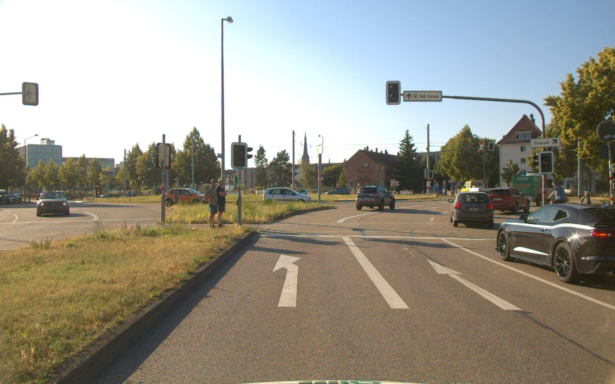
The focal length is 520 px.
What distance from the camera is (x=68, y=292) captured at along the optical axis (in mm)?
6360

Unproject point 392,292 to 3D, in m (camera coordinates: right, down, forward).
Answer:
(1.20, 1.49, 7.78)

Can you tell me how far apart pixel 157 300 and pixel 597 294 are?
6500 mm

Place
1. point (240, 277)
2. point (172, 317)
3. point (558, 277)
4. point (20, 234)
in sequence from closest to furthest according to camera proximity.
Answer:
point (172, 317) < point (240, 277) < point (558, 277) < point (20, 234)

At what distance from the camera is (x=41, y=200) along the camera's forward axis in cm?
3172

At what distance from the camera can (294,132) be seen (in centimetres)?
7022

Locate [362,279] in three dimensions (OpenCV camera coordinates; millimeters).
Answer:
(850, 1474, 8786)

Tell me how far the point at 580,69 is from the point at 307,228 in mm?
24993

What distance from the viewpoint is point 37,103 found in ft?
76.8

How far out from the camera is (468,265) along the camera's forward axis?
10747mm

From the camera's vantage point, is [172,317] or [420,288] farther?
[420,288]

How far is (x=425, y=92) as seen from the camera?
2311 cm

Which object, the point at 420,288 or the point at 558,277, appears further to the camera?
the point at 558,277

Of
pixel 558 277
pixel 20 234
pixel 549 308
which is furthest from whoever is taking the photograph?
pixel 20 234

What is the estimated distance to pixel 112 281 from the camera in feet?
24.0

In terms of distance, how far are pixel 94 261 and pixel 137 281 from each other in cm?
295

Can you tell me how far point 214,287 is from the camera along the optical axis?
7.97 m

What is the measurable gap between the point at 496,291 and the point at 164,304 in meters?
5.00

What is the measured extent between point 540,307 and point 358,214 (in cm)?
2232

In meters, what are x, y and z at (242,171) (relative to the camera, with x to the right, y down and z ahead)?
(-2.80, -0.68, 20.57)

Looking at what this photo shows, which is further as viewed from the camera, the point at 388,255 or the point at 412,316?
the point at 388,255

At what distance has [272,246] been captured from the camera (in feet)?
45.0

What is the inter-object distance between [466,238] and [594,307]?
375 inches
